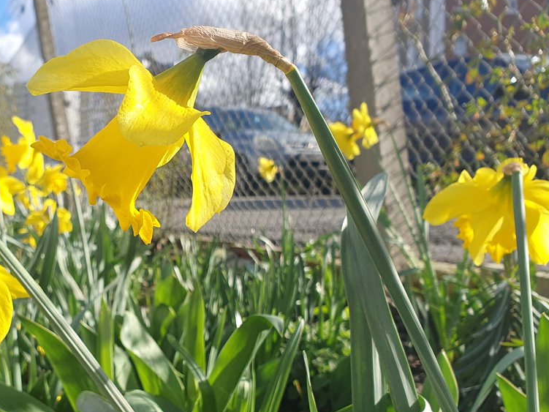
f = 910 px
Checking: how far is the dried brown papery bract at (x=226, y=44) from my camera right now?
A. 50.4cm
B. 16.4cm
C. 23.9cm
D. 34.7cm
D
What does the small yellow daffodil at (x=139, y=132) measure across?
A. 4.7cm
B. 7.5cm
B
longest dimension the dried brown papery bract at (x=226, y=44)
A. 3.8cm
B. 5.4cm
B
